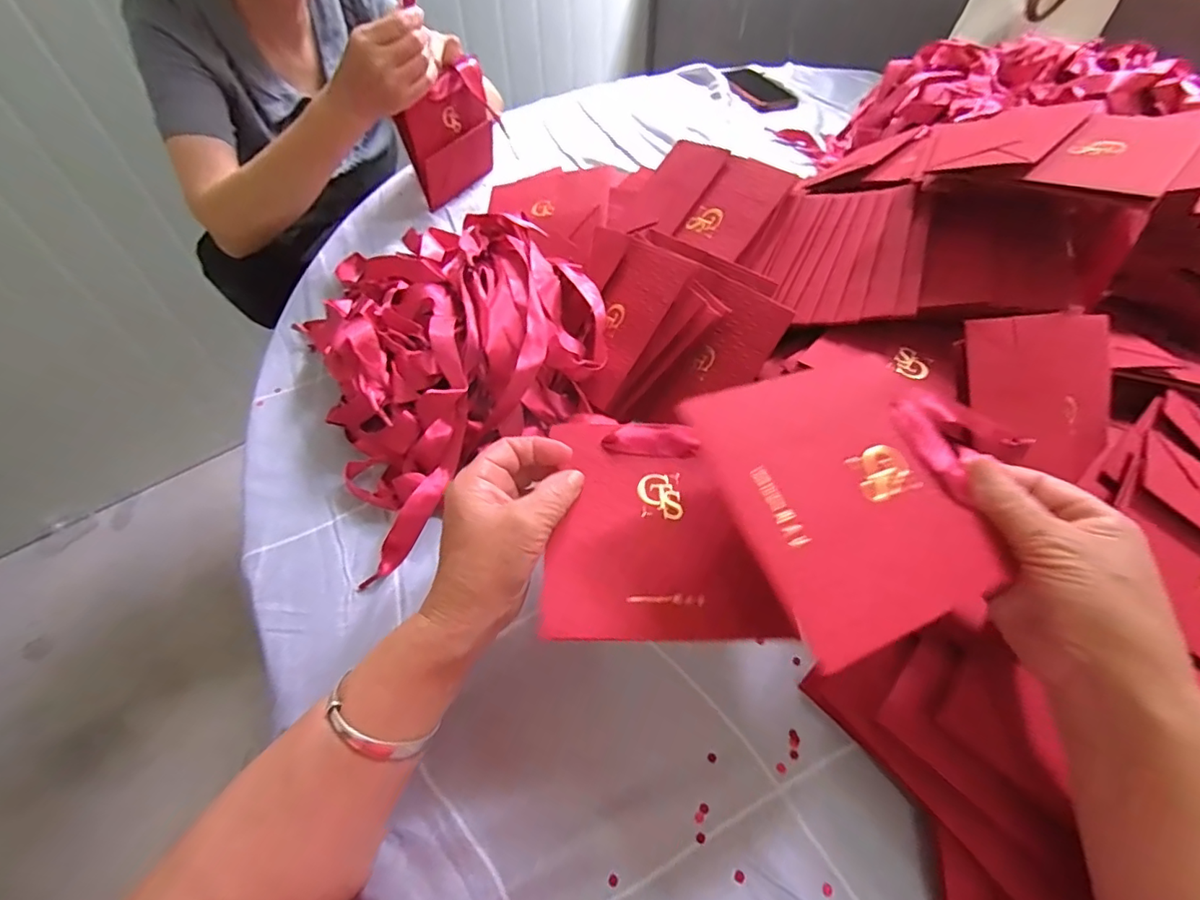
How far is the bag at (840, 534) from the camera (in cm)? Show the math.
Edges: (784, 375), (909, 635)
True size ≈ 14.7 cm
Apparent size = √((909 - 784)² + (635 - 375)²) = 288 px
Focal length ≈ 520 px
Depth = focal length × true size / apparent size = 520 × 14.7 / 288 = 26.5 cm
